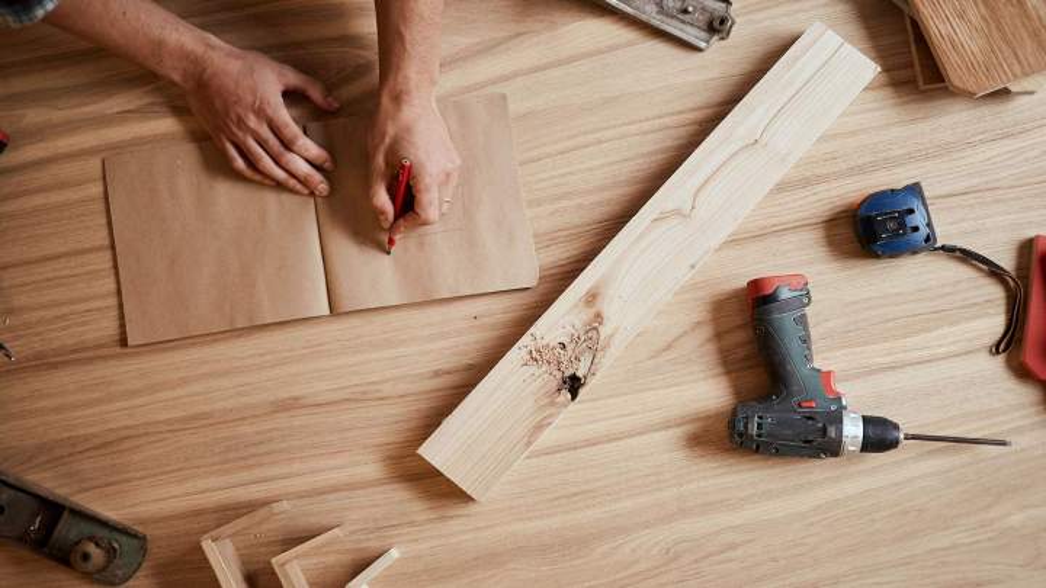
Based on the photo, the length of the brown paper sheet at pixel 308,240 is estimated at 385 millimetres.
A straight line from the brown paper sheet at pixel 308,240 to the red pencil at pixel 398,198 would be 103 millimetres long.
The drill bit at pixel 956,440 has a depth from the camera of 1000 millimetres.
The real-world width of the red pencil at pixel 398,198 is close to 11 millimetres.
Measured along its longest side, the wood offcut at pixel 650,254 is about 546 millimetres.
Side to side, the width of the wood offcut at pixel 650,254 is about 75 millimetres.
